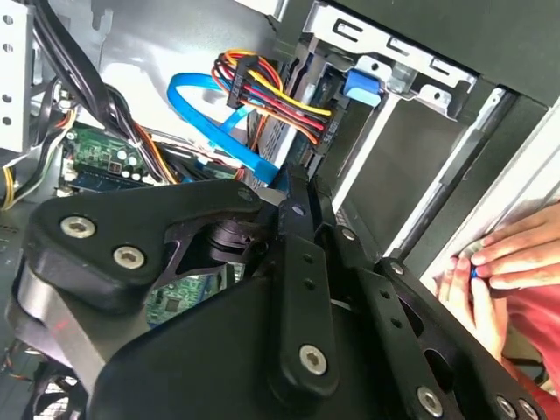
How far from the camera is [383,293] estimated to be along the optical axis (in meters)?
0.092

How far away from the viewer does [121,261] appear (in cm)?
6.7

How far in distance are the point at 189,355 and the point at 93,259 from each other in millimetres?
25

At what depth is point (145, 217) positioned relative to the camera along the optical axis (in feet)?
0.265

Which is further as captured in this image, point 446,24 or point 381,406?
point 446,24

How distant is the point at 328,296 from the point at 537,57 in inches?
5.84

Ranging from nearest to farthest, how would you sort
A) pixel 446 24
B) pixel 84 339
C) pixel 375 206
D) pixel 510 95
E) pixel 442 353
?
1. pixel 84 339
2. pixel 442 353
3. pixel 446 24
4. pixel 510 95
5. pixel 375 206

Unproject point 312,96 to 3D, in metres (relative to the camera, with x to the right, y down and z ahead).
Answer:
(0.017, -0.055, 0.172)

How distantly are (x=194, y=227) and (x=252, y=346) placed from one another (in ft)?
0.124

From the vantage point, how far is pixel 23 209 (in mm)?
321

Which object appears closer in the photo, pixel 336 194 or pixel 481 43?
pixel 481 43

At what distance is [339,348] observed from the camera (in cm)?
7.7

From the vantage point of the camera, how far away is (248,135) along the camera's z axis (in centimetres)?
27.1

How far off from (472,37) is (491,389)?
0.434 feet

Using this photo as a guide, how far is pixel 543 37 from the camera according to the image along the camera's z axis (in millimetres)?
144

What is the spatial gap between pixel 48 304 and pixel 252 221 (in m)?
0.060

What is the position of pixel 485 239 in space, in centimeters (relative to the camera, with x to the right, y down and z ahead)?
(25.9, 3.9, 43.1)

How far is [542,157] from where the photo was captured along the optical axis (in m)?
0.392

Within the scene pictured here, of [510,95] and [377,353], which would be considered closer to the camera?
[377,353]

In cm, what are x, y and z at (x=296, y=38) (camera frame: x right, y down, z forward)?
(0.7, -6.7, 13.7)

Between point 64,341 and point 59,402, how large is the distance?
0.350 m

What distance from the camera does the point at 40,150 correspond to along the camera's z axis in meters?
0.305

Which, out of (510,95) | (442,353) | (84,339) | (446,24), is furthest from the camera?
(510,95)
